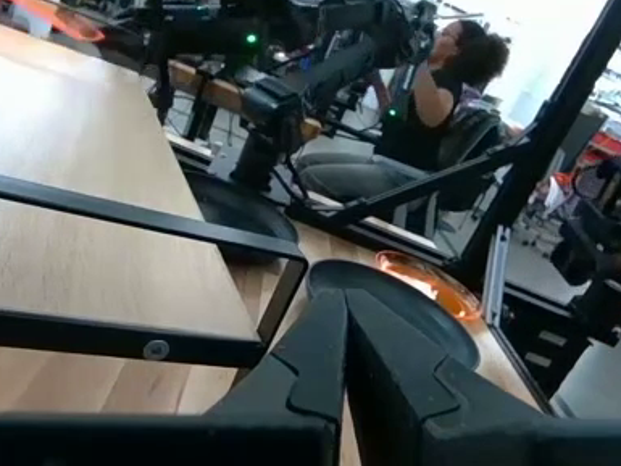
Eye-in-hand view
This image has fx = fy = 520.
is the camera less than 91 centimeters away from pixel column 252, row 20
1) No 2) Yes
2) Yes
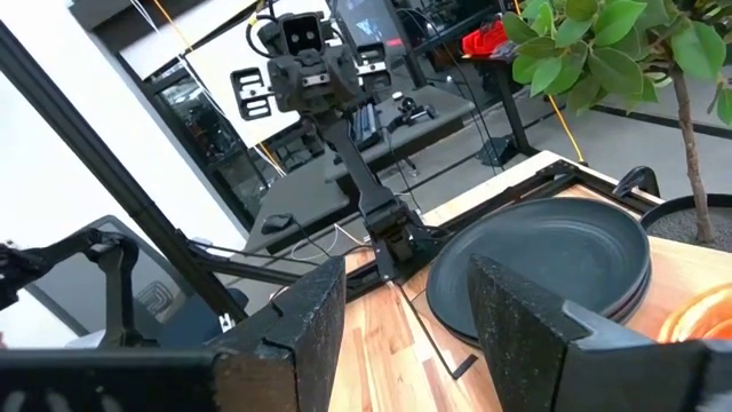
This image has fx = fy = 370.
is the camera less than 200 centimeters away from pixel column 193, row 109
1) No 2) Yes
1) No
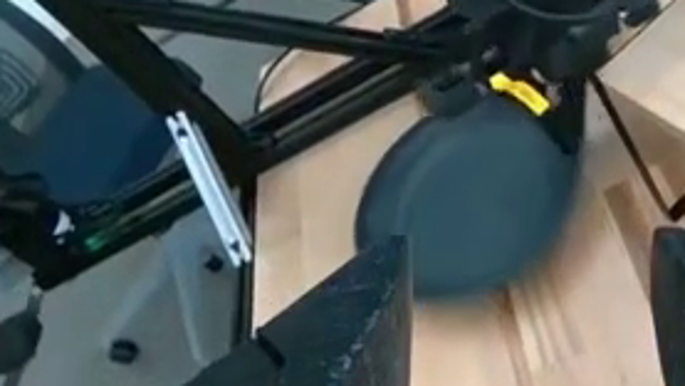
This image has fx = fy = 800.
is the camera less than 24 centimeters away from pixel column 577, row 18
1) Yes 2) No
2) No
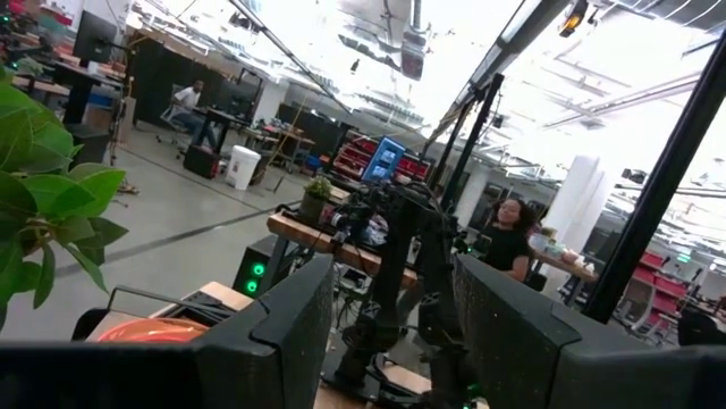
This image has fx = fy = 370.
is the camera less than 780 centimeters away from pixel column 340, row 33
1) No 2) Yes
2) Yes
